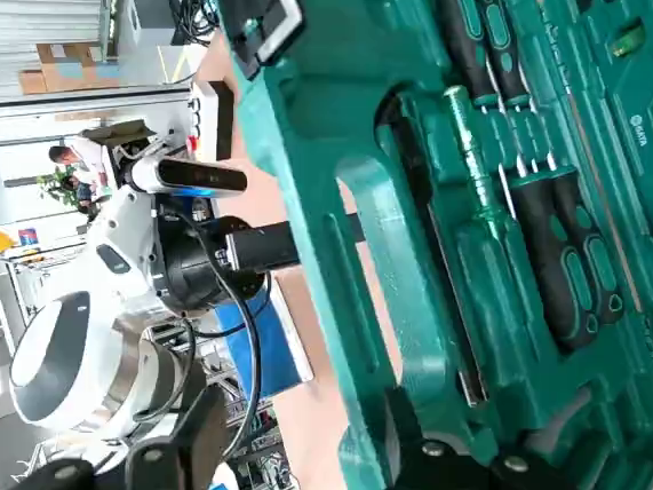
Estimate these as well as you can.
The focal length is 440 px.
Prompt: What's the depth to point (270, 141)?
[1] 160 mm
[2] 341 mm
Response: 1

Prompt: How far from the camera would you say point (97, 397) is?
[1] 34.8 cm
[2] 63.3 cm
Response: 1

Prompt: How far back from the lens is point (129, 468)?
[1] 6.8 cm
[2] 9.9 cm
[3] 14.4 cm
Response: 2

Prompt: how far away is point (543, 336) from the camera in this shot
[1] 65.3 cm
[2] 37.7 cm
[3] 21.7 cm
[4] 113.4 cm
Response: 3

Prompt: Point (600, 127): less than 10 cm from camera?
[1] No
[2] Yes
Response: 1

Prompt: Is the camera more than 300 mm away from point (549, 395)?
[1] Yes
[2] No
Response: 2

